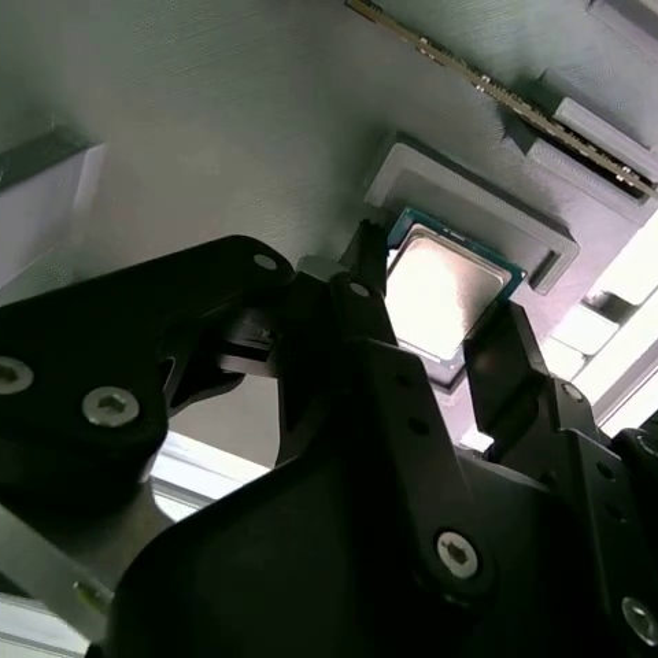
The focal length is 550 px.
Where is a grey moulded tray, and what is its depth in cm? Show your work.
Position in the image: (416, 177)
Opposite edges: (379, 166), (569, 265)
Size in pixels = √((569 − 379)² + (265 − 166)²) = 214 px
True size ≈ 5.9 cm
Depth = focal length × true size ÷ size in pixels = 550 × 5.9 ÷ 214 = 15.2 cm
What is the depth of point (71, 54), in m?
0.134
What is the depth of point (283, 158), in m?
0.148
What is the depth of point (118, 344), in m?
0.077
